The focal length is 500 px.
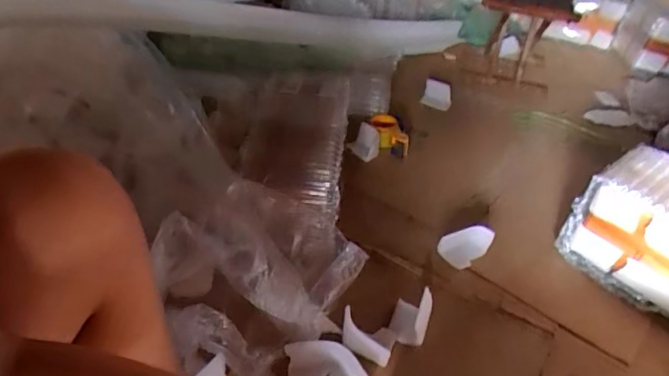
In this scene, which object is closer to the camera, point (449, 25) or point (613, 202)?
point (613, 202)

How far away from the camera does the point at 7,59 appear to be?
1136mm

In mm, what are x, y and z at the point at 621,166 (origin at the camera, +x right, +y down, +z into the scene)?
(577, -43, 1010)

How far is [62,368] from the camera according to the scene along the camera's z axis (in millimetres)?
309

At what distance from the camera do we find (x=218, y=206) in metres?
1.031

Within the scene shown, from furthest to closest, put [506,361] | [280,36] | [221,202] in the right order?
1. [280,36]
2. [221,202]
3. [506,361]

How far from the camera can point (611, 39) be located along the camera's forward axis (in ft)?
5.892

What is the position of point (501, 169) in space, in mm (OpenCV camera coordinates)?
(500, -54, 1506)

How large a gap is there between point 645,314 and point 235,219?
0.838 m

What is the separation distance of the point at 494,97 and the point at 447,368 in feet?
3.101

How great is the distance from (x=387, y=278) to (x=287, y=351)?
27.4 cm

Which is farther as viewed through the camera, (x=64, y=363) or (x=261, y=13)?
(x=261, y=13)

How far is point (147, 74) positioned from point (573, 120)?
1192mm

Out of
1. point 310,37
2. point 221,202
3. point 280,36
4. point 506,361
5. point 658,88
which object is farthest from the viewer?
point 658,88

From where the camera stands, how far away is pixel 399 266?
108.1 cm

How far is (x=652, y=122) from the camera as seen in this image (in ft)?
4.928

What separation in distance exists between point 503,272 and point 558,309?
135 millimetres

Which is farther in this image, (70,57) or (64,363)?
(70,57)

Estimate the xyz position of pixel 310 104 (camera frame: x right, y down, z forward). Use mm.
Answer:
(-57, -200, 1200)

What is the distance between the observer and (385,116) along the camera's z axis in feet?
4.657

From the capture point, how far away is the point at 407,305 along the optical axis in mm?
980

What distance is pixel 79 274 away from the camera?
1.258 ft

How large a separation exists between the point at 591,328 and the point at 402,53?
99.9 centimetres
